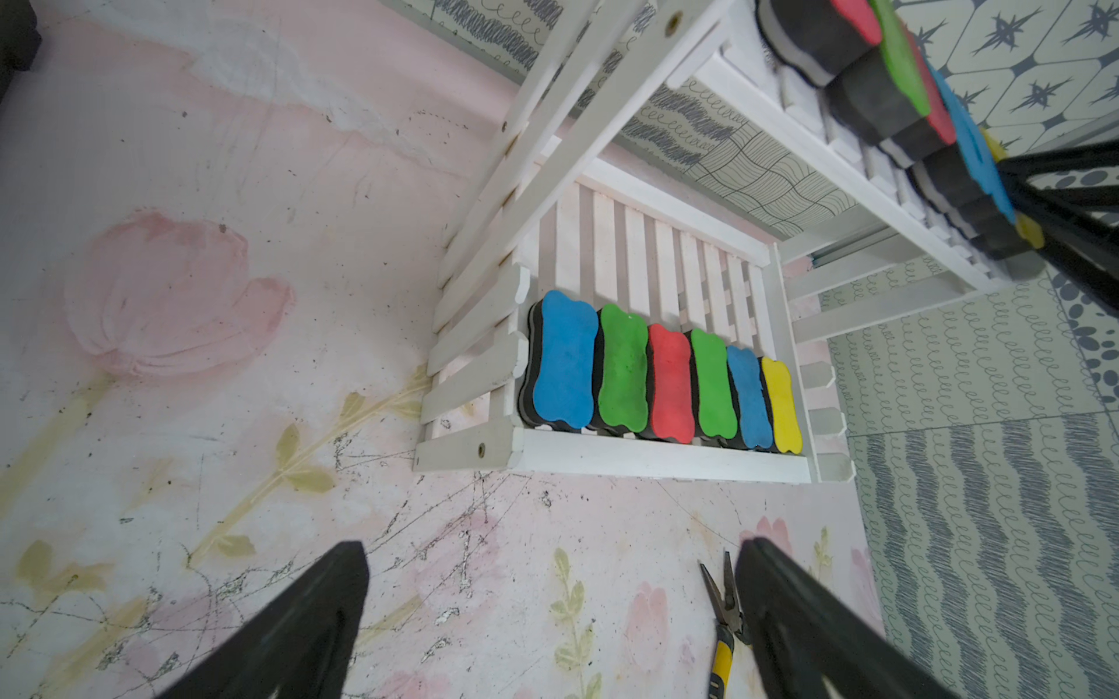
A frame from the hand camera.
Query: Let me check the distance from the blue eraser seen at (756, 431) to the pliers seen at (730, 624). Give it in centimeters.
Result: They're about 24.6cm apart.
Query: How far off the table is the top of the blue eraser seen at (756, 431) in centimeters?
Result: It reaches 15.2cm.
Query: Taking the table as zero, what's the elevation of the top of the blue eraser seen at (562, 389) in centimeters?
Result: It reaches 15.1cm.
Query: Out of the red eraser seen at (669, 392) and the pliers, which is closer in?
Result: The red eraser.
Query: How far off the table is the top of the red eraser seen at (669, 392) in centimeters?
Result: Its top is 15.3cm up.
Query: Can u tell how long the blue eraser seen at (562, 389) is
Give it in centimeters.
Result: Maybe 6.6cm.
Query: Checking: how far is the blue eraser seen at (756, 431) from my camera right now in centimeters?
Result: I'd estimate 28.5cm.
